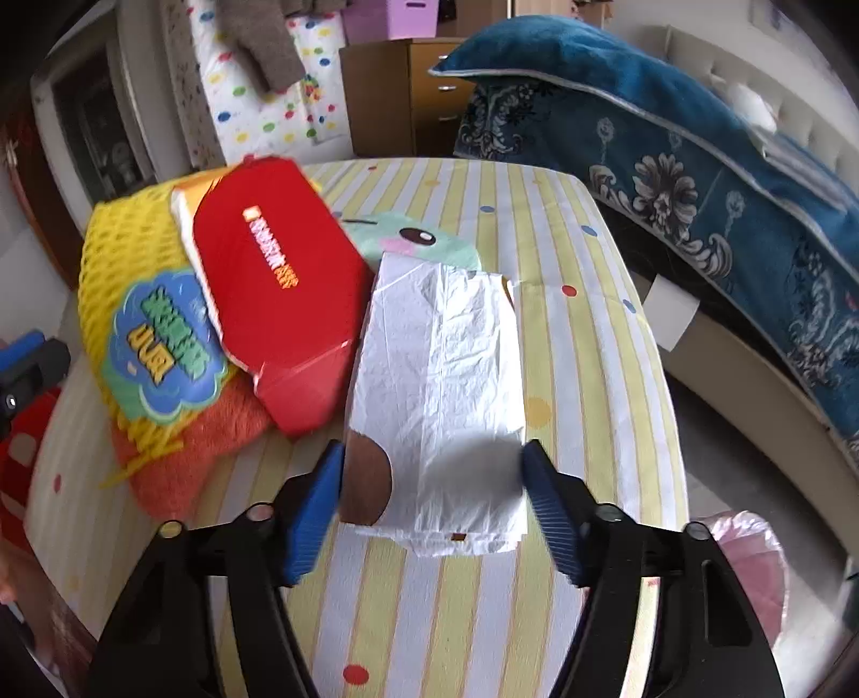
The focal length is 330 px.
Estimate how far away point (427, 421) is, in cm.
10.9
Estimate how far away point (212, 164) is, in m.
1.063
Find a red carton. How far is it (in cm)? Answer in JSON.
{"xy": [279, 280], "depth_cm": 12.7}
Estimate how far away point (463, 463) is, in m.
0.105
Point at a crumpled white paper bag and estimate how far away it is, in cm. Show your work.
Location: (446, 387)
Opposite edges: (349, 401), (524, 413)
Apparent size = √((524 - 349)² + (413 - 401)²) = 175 px
Actual size ≈ 6.2 cm
Distance = focal length × actual size / apparent size = 330 × 6.2 / 175 = 11.7 cm
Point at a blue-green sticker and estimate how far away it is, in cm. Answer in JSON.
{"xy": [161, 349], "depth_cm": 9.7}
